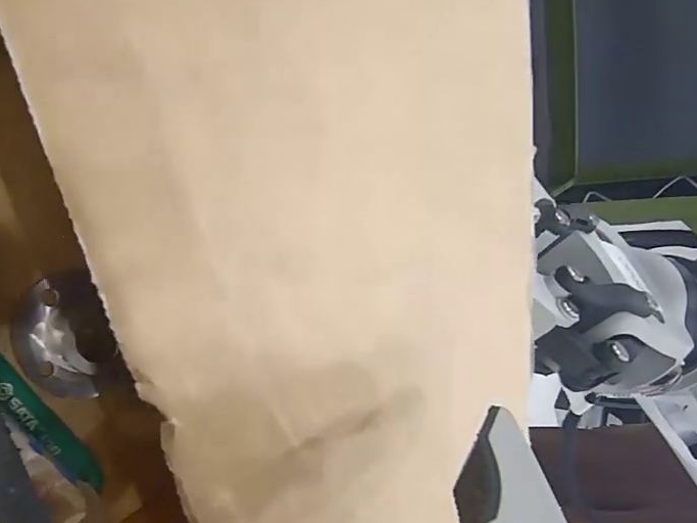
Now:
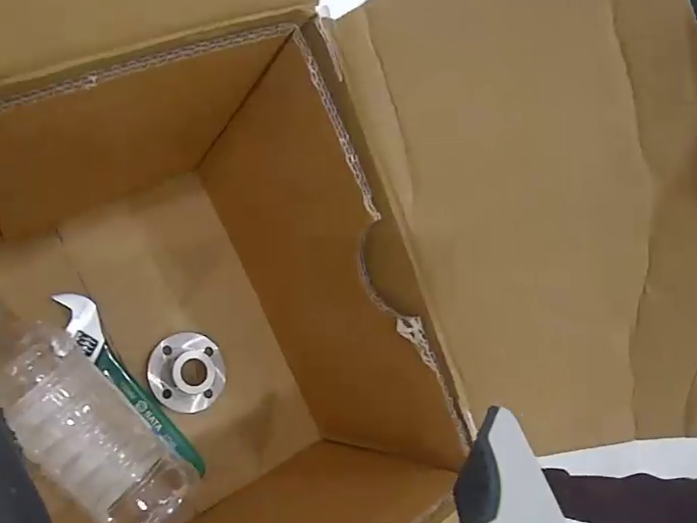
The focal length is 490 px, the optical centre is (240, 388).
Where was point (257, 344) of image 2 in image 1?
hidden
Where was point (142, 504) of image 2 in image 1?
out of view
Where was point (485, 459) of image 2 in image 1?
on the gripper
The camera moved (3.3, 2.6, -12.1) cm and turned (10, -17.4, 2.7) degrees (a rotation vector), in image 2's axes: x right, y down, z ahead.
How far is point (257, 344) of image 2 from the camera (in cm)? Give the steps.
In image 1: hidden, so can't triangulate
Estimated depth ≈ 35.3 cm
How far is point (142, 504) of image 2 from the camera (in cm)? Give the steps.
In image 1: out of view, so can't triangulate
Estimated depth ≈ 29.9 cm
